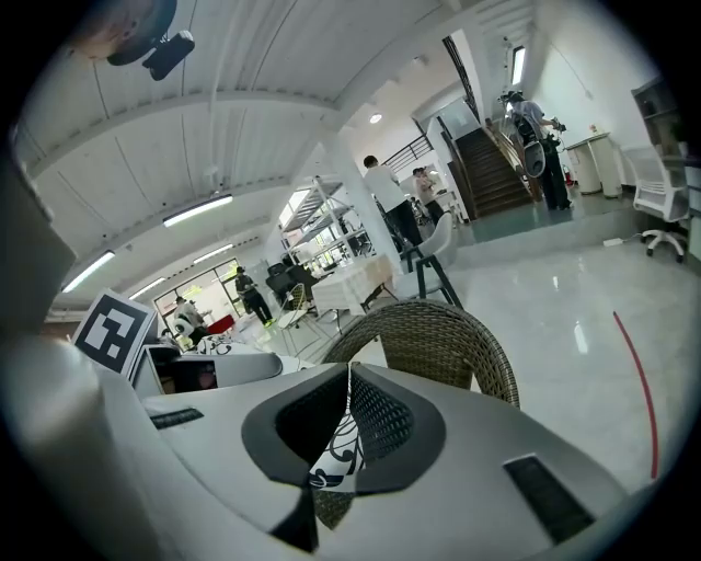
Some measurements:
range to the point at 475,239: 1.78 metres
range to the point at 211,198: 2.09 metres
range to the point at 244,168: 2.14 metres
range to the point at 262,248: 4.99 metres
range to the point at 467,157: 3.76 metres
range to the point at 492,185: 2.82 metres
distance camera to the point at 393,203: 2.10 metres
